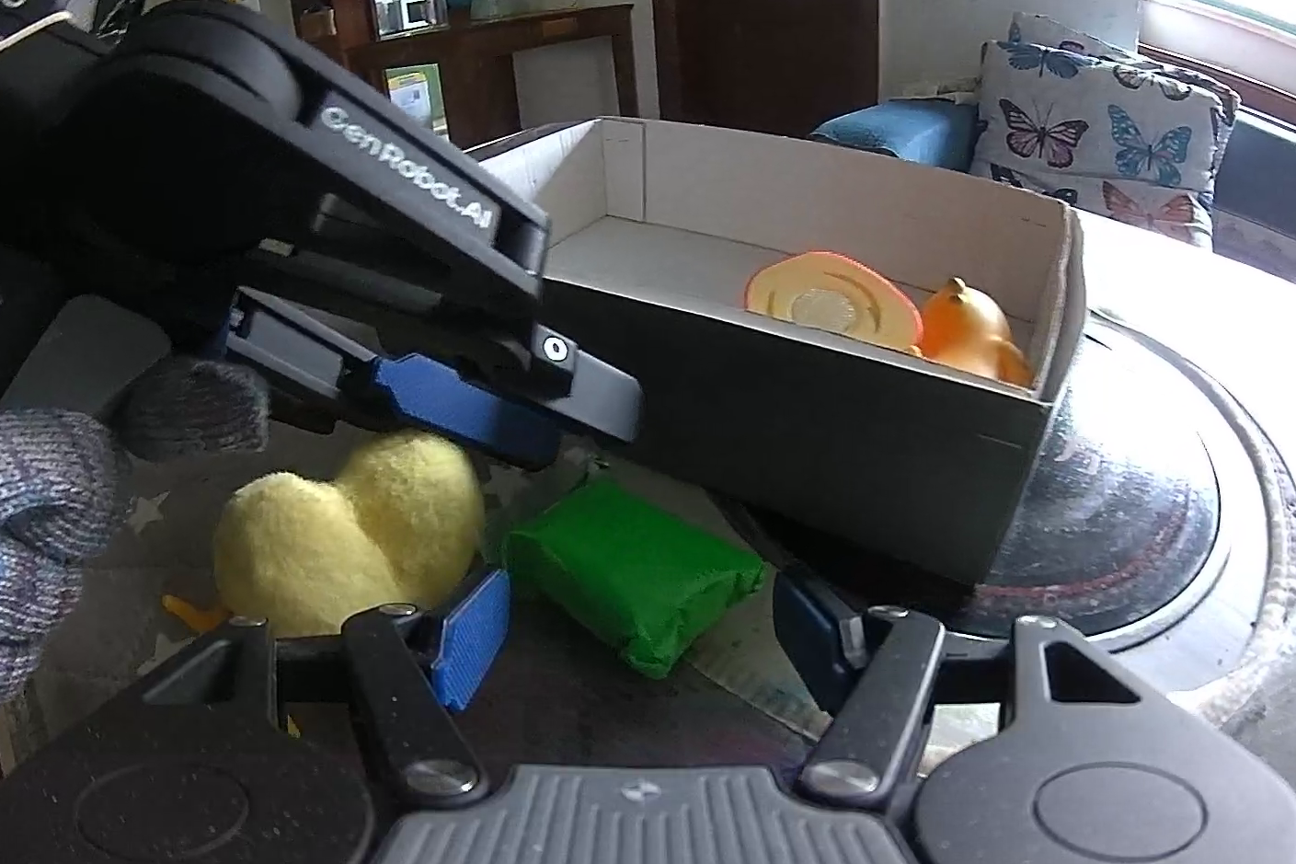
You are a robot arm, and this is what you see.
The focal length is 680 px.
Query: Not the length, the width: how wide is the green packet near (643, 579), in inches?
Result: 1.5 inches
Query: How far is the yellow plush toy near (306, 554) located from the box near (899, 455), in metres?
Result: 0.156 metres
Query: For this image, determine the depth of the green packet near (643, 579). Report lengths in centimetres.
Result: 17.0 centimetres
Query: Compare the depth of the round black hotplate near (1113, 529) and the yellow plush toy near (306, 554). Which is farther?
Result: the round black hotplate
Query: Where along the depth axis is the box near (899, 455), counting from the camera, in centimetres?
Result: 17.8 centimetres
